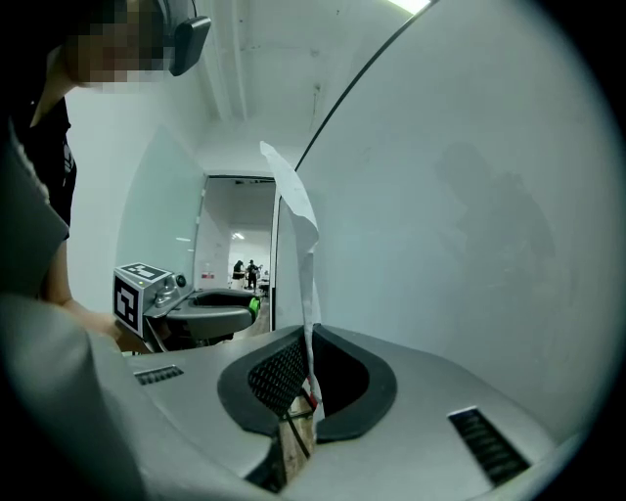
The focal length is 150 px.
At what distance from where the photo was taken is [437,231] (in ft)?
0.457

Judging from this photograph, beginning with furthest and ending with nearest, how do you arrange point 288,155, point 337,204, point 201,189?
point 288,155
point 201,189
point 337,204

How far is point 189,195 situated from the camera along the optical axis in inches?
45.29

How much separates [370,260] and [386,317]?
9.3 centimetres

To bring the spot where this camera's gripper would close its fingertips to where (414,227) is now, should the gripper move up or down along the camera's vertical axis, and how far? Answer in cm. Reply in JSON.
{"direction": "up", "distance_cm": 8.0}

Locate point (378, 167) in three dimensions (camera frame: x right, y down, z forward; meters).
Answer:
(0.113, -0.141, 0.226)

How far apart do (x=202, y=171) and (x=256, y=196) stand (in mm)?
1790

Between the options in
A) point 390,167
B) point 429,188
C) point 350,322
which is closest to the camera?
point 429,188

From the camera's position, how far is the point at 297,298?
0.549 metres

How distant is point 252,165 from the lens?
1.585 metres

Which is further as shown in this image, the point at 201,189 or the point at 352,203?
the point at 201,189

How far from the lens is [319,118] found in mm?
1763

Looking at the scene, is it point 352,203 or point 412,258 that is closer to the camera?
point 412,258

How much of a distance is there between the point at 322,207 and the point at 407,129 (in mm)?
274

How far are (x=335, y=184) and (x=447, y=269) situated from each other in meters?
0.300

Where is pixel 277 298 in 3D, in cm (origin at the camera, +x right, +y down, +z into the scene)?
(-20.9, 29.2, 82.1)

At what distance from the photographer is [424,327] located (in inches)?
5.59

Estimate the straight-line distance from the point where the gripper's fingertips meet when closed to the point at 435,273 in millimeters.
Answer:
152

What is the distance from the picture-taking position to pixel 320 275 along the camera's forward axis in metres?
0.389

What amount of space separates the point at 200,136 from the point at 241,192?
164.4 cm

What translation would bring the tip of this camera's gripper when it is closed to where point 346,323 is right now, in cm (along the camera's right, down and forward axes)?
(7.4, 9.7, 16.8)

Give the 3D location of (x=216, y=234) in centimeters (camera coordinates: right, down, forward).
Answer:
(-155.1, -23.1, 212.1)

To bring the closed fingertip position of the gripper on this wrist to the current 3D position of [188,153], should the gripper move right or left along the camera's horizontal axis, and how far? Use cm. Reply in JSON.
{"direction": "left", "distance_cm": 119.1}

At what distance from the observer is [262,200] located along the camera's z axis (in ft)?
10.039

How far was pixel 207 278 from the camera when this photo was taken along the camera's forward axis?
175.7cm

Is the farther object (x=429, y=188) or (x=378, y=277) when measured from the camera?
(x=378, y=277)

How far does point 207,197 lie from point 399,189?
2046 millimetres
